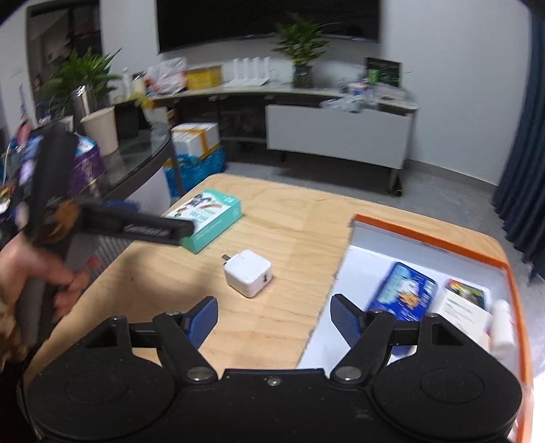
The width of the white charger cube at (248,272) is 5 centimetres.
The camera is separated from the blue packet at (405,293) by 22 centimetres.
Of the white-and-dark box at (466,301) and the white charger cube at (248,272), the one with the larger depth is the white charger cube.
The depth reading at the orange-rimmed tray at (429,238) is 27 centimetres.
